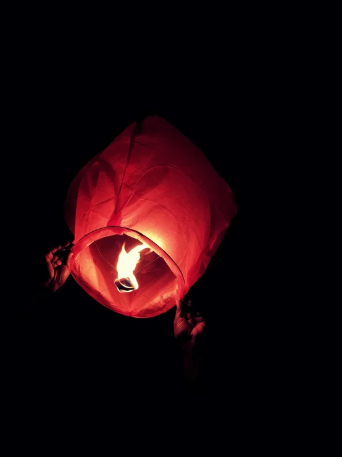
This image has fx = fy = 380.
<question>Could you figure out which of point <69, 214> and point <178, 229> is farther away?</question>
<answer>Point <69, 214>.</answer>
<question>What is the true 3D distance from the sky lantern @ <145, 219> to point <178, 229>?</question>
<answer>0.4 feet.</answer>
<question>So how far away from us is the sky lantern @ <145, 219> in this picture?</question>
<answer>3.9 feet.</answer>
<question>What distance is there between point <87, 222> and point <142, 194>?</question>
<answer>0.7 feet.</answer>
